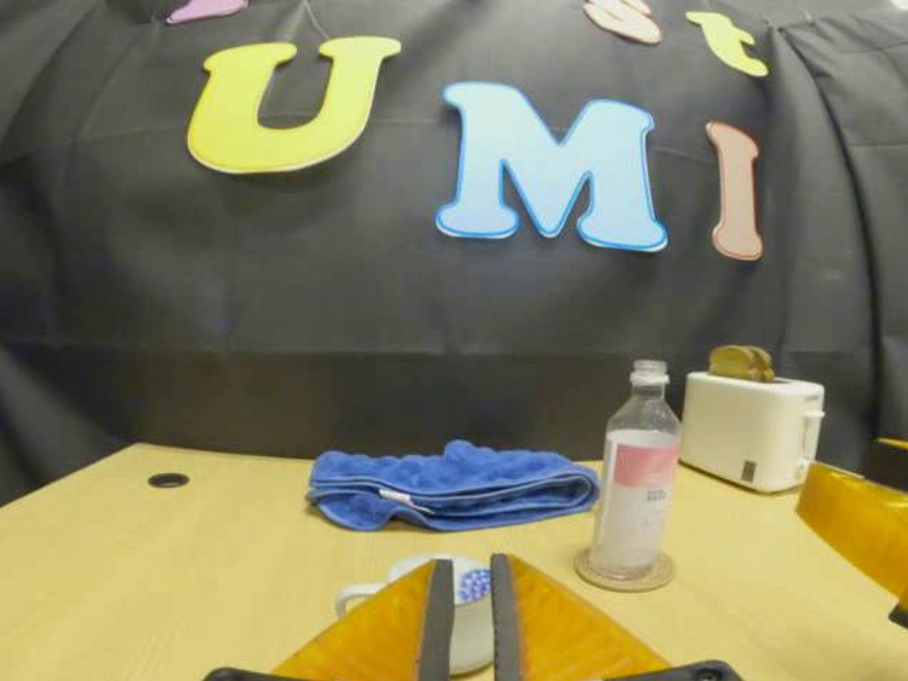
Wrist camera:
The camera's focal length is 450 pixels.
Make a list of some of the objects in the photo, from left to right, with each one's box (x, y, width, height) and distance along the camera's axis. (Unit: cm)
1. yellow letter U: [188, 36, 213, 137], 55.9 cm
2. blue towel: [307, 441, 291, 89], 49.2 cm
3. blue letter M: [436, 82, 232, 170], 64.8 cm
4. clear glass bottle: [588, 360, 93, 220], 32.2 cm
5. white toaster: [681, 371, 143, 121], 50.9 cm

